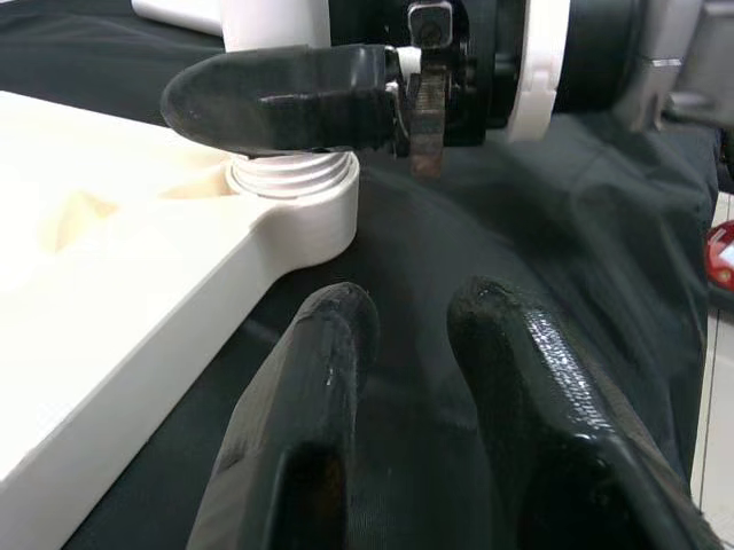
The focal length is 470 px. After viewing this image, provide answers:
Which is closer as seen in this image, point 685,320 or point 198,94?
point 198,94

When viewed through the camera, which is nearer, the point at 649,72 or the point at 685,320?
the point at 649,72

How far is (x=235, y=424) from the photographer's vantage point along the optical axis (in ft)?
0.215

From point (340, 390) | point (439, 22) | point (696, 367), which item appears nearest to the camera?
point (340, 390)

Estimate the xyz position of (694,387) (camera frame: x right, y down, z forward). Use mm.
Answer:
(121, 43, 174)

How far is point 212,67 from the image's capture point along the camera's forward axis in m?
0.121

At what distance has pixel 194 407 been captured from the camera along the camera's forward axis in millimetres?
140

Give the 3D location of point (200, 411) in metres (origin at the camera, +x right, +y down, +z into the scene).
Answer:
(-0.051, 0.041, 0.139)

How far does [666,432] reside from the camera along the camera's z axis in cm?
16.0

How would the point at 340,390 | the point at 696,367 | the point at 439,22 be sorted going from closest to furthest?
1. the point at 340,390
2. the point at 439,22
3. the point at 696,367

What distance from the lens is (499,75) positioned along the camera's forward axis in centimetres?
12.7

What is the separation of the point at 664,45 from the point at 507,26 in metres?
0.042

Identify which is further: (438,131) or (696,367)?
(696,367)

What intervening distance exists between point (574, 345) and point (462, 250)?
13.9 cm

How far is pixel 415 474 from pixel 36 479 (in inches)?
3.49

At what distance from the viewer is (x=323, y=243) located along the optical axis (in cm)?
17.8

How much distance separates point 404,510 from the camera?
0.122 meters

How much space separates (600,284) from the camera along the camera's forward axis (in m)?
0.197

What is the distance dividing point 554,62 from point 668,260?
133mm

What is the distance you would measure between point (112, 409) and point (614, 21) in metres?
0.160

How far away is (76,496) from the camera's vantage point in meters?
0.109

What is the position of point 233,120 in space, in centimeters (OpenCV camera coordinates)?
(-3.7, -4.1, 12.4)

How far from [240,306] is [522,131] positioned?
10.3 cm
